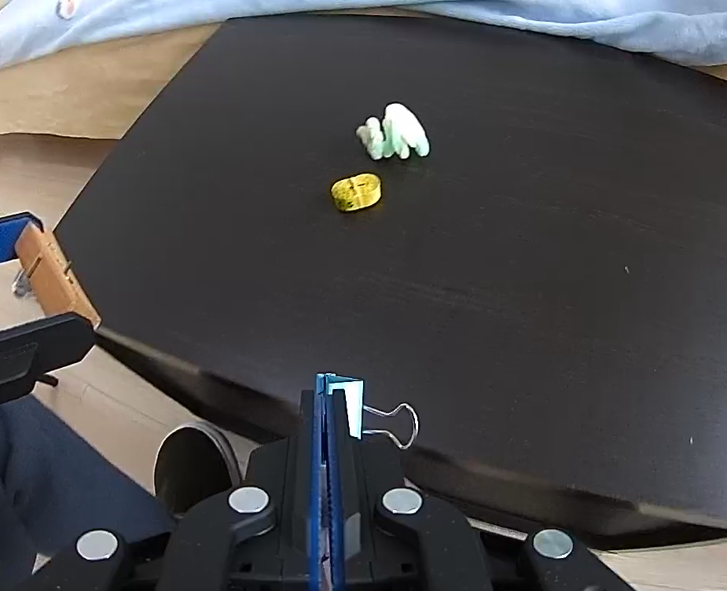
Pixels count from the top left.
Operator: From the camera's viewpoint, is point [228, 224] closer in than point [519, 251]?
Robot: no
Operator: From the camera's viewpoint, is point [151, 341] closer in than point [280, 495]?
Robot: no
Operator: From the camera's viewpoint, is point [633, 34] closer in than point [480, 225]?
Robot: no
Operator: Tell me the distance between the camera and point [460, 317].
Robot: 26.6 cm, roughly.
